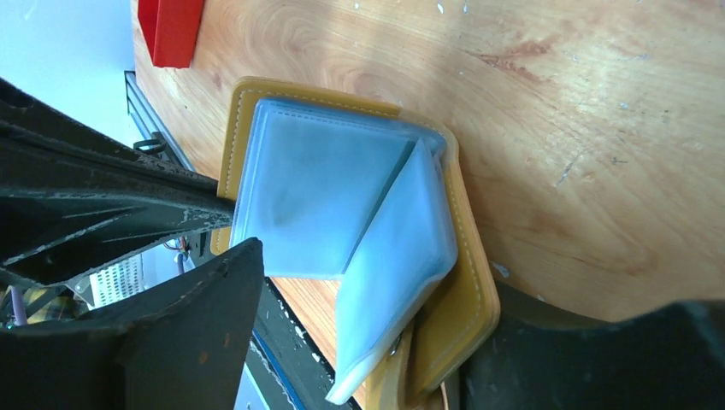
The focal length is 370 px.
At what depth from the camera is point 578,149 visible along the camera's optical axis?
10.4 centimetres

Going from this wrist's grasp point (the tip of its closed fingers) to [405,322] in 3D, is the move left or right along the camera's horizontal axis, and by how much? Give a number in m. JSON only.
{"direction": "right", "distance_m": 0.019}

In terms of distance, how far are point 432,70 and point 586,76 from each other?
5.5 centimetres

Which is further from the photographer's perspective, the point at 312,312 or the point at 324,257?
the point at 312,312

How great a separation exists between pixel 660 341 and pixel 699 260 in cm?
7.0

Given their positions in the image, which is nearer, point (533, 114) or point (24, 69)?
point (533, 114)

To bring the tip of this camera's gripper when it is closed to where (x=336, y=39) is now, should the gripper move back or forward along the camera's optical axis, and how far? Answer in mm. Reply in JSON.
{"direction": "forward", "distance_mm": 30}

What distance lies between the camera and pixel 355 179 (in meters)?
0.14

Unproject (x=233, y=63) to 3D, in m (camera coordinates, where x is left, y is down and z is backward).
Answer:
(0.095, -0.106, -0.277)

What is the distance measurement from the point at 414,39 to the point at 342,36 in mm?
47

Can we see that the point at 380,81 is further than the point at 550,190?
Yes

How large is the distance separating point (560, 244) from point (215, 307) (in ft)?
0.34

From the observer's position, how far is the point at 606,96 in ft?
0.32

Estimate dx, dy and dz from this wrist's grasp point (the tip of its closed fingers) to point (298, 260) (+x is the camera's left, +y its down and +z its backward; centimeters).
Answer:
(2.1, 0.8, -1.5)

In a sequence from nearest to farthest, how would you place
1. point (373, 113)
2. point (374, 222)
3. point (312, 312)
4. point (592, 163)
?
point (592, 163) < point (373, 113) < point (374, 222) < point (312, 312)

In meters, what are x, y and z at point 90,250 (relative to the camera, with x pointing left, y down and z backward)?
(0.111, 0.020, -0.150)

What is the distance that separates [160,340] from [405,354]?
6.3 centimetres

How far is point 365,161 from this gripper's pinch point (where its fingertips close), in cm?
3.8

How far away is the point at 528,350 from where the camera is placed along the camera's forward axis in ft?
0.20

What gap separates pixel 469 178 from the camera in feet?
0.44

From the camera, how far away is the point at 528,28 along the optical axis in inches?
4.29

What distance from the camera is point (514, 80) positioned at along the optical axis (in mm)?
115

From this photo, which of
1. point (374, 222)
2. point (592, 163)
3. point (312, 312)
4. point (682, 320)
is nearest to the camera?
point (682, 320)

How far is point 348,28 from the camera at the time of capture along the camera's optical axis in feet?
0.56

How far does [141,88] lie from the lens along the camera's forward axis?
0.55 metres

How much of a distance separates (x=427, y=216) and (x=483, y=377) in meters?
0.04

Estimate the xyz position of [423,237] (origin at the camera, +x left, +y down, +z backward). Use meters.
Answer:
(-0.017, 0.009, -0.097)
